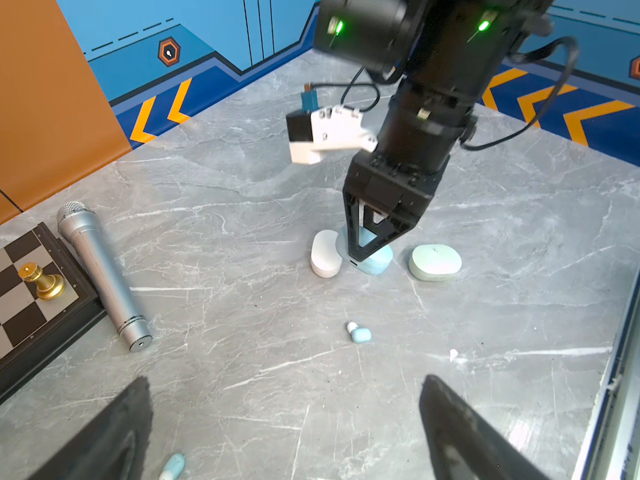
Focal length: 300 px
Operator: How far ahead of the fingertips, along the gripper's axis, is the gold pawn in cm? Tell me briefly.
Robot: Close to 22.1 cm.
Operator: How far ahead of the fingertips, along the gripper's axis, is the silver microphone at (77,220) in cm? Tell me briefly.
Robot: Close to 30.8 cm.
Operator: Left or right of the claw is the gold pawn? Tell me briefly.
Robot: Hmm, left.
Operator: sideways move needed to align with the silver microphone in cm? Tell me briefly.
Robot: 27.8 cm left, approximately.
